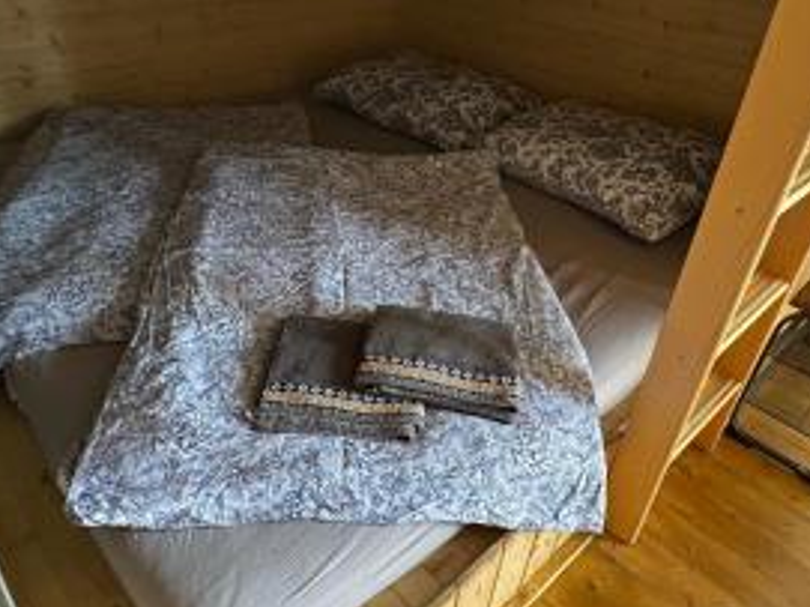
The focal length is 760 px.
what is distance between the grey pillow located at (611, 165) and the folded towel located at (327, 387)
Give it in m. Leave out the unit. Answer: 1.36
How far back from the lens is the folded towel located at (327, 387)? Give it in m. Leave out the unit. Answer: 1.63
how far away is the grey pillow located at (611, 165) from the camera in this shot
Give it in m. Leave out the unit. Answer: 2.49
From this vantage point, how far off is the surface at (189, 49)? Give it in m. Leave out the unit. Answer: 3.21
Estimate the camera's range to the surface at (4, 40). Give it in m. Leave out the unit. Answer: 2.73
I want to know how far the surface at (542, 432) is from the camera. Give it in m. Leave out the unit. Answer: 1.68
